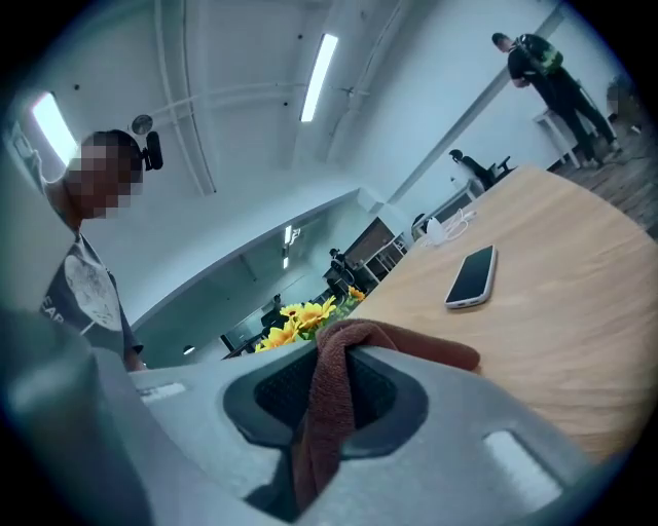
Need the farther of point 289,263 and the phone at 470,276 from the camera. Point 289,263
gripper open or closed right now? Can't tell from this view
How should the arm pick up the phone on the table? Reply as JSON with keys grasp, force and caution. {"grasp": "pinch across the long side edges", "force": "light but firm", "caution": "avoid pressing on or scratching the screen"}
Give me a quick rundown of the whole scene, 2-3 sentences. Tilted wide-angle view of a white-walled room with strip lights on the ceiling and a light wood table on the right with a phone and a white cable on it. A brown cloth lies over the grey and black hardware in the foreground, with yellow sunflowers just behind. One person with a blurred face is on the left, and another in dark clothes stands at the upper right.
